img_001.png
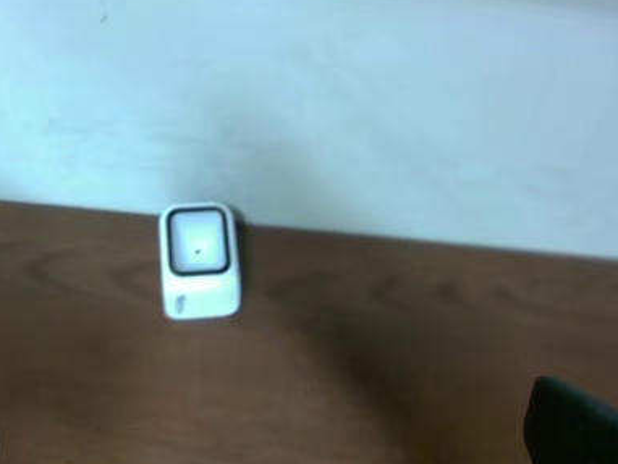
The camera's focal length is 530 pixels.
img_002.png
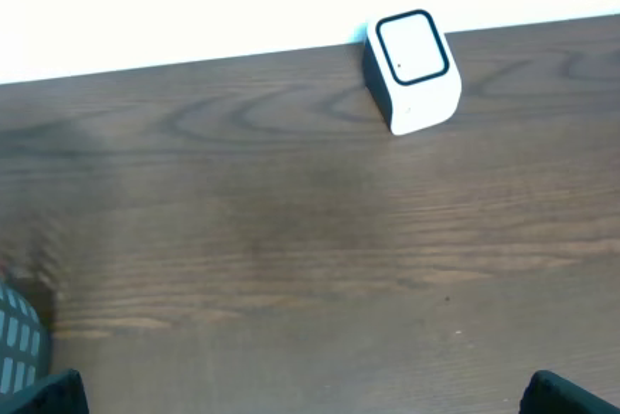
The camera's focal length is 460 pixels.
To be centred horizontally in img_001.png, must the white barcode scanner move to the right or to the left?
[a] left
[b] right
[b]
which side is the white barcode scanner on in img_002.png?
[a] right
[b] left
[a]
